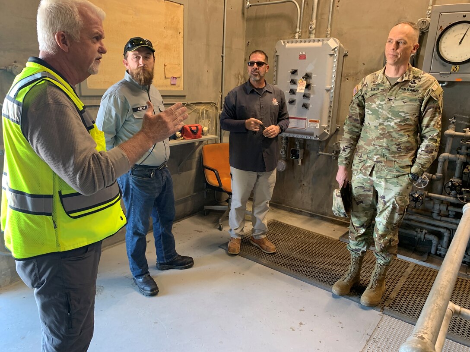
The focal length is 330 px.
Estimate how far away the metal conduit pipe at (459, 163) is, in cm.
284.4
